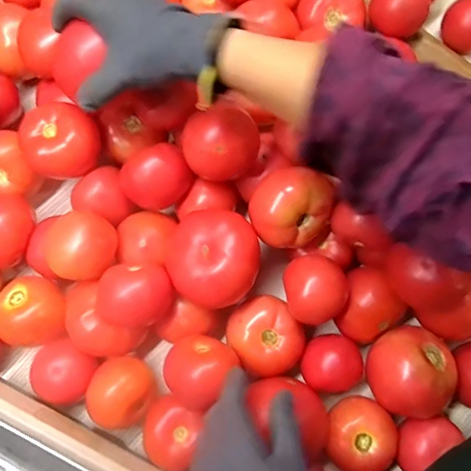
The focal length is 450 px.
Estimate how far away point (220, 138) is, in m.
0.395
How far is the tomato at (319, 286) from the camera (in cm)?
43.1
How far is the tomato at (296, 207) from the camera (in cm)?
43.2
